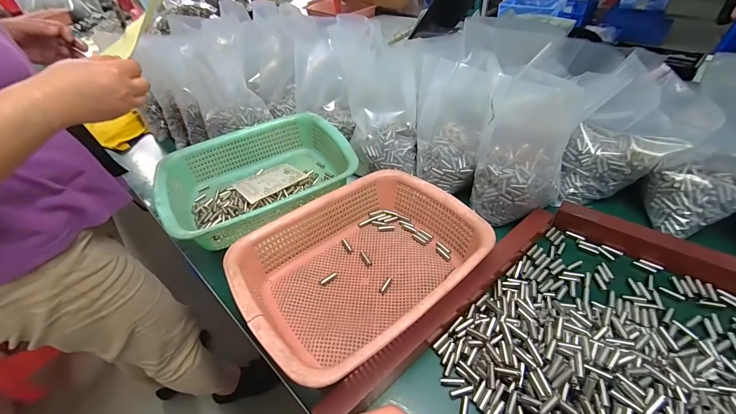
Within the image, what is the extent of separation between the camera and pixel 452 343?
353 mm

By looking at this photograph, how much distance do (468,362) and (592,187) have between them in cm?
34.1

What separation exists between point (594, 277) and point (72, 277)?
29.92 inches

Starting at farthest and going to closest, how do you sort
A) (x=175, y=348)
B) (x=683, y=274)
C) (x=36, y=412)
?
1. (x=36, y=412)
2. (x=175, y=348)
3. (x=683, y=274)

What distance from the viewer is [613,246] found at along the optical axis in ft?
1.408

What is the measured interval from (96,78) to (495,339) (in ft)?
1.779

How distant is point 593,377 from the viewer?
0.950 ft

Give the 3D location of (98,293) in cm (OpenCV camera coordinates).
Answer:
(-45.6, 14.6, 53.0)

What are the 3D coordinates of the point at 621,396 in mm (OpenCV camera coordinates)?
(225, 167, 277)

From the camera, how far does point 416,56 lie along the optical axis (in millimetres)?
518

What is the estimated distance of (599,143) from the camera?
46.0cm

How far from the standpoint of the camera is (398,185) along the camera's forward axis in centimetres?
49.5

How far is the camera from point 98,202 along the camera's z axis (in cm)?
51.1

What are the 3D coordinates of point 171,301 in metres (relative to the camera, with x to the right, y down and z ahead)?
(-0.421, 0.202, 0.672)

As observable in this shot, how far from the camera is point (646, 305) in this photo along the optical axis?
36.6cm

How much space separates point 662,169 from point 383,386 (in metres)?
0.471

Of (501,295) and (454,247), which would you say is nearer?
(501,295)

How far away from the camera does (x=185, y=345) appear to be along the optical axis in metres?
0.755

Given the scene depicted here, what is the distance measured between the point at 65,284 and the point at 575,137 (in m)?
0.821

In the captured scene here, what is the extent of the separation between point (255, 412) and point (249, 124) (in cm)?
89.7

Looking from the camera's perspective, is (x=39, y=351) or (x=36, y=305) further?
(x=39, y=351)

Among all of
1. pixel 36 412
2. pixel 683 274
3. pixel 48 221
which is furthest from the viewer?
pixel 36 412

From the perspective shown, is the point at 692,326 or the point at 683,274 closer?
the point at 692,326
